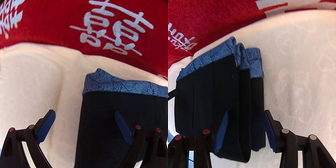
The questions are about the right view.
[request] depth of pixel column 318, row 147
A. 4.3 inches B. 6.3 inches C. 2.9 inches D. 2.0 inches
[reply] D
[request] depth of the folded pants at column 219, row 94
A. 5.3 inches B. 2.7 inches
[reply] A
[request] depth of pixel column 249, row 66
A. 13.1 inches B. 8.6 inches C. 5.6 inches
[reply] C
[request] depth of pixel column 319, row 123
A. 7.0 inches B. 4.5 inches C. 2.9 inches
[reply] B
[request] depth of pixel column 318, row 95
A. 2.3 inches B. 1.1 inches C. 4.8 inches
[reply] C
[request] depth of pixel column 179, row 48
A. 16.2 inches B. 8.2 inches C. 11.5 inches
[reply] C
